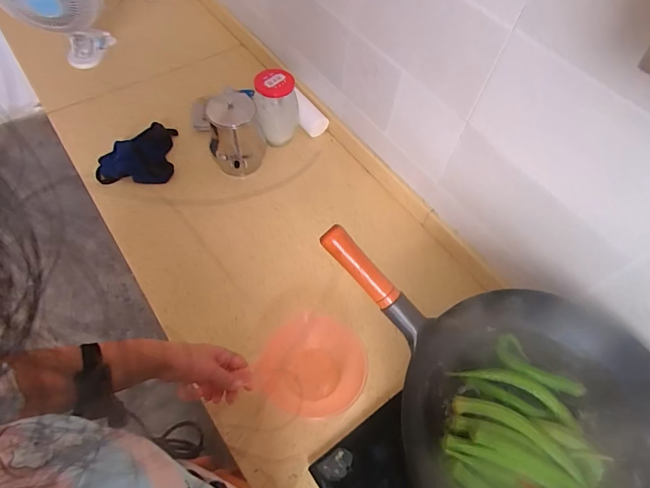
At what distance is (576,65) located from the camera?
0.454 metres

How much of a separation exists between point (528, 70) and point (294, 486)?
0.676 meters

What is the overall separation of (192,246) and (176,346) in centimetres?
33.5

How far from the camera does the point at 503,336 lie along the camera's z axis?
1.936ft

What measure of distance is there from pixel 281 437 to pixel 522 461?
1.137ft

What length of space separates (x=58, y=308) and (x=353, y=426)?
4.729ft

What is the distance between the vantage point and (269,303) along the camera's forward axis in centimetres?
74.1

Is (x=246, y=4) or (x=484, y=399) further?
(x=246, y=4)

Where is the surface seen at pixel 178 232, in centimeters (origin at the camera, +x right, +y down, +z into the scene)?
(-32.2, -2.5, 85.2)

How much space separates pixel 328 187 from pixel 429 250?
0.265m

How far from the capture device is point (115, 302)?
5.302ft

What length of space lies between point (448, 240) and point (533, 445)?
40.7cm

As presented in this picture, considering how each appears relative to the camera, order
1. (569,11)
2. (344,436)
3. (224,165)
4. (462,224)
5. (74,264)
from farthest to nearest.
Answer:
(74,264)
(224,165)
(462,224)
(344,436)
(569,11)

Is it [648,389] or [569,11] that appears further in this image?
[648,389]

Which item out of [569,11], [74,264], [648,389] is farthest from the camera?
[74,264]

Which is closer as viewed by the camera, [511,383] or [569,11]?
[569,11]

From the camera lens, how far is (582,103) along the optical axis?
18.44 inches

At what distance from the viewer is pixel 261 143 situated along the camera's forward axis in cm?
83.3

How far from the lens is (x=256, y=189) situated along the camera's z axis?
3.005 ft

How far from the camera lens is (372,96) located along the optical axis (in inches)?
33.56

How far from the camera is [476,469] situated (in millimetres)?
509

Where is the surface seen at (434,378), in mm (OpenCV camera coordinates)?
(157, 194, 559)

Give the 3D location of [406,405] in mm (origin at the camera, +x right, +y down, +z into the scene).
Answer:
(101, 200, 482)
